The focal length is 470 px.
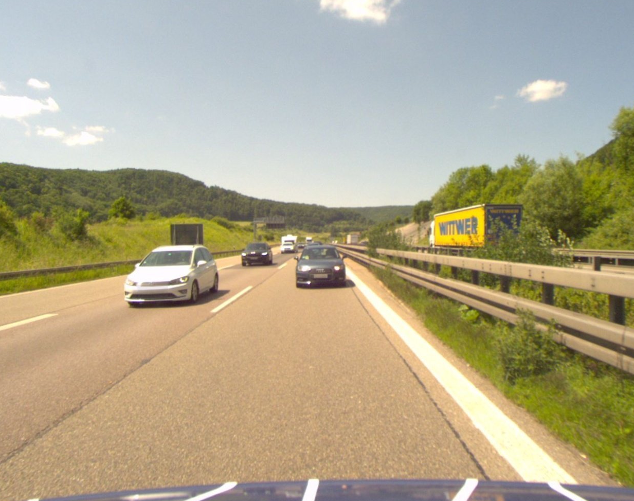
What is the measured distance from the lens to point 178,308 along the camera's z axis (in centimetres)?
1231

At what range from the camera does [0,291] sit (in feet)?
55.2

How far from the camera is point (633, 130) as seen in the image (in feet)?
156

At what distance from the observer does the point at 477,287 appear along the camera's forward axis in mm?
9198

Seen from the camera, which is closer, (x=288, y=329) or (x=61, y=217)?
(x=288, y=329)

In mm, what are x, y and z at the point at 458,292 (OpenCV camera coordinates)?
(2449, 728, 8105)

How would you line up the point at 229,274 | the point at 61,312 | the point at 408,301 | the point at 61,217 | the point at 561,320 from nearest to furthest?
the point at 561,320 → the point at 408,301 → the point at 61,312 → the point at 229,274 → the point at 61,217

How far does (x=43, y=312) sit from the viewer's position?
12.3 metres

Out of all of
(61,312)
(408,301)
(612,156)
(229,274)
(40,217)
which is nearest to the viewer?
(408,301)

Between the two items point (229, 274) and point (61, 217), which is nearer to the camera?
point (229, 274)

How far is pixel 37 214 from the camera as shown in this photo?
29853 mm

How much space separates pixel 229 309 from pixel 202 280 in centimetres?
189

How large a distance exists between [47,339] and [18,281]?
36.4 feet

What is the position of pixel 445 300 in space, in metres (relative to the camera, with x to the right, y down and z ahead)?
(2.35, 0.92, 8.67)

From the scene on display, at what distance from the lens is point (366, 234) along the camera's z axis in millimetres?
22319

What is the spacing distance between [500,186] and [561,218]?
29.6 metres

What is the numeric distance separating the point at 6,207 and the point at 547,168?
152 feet

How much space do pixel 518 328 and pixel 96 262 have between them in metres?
29.0

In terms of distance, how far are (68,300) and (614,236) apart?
40538 mm

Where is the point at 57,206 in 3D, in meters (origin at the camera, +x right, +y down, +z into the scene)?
(-17.97, -3.03, 32.17)

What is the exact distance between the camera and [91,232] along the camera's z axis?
116 feet

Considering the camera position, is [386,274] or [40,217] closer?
[386,274]

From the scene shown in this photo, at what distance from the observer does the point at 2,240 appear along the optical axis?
23.4 meters
